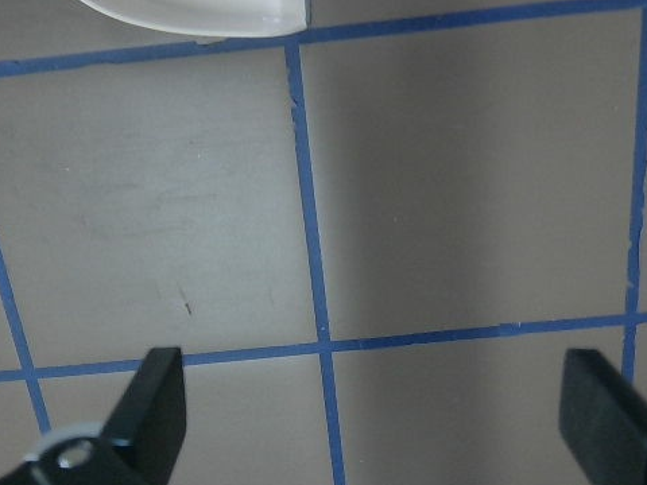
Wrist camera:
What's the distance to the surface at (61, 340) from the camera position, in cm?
About 47 centimetres
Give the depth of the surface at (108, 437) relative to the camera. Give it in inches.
About 4 inches
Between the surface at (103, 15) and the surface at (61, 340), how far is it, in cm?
About 24 centimetres
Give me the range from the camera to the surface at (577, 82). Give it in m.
About 0.43 metres
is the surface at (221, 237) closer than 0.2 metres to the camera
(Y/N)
N
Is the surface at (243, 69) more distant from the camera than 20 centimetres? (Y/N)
Y
